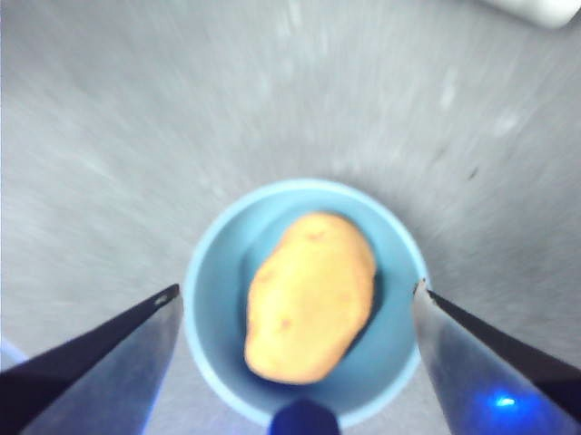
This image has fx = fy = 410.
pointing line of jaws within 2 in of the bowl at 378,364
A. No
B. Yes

A

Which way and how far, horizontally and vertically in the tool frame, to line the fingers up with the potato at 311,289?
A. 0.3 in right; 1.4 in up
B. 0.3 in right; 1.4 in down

B

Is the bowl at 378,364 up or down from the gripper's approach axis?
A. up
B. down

B

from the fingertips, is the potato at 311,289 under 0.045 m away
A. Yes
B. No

B

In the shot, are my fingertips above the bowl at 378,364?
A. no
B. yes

B

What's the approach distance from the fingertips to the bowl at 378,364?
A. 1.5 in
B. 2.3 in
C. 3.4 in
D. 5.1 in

B

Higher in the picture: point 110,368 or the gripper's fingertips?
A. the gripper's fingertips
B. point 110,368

A

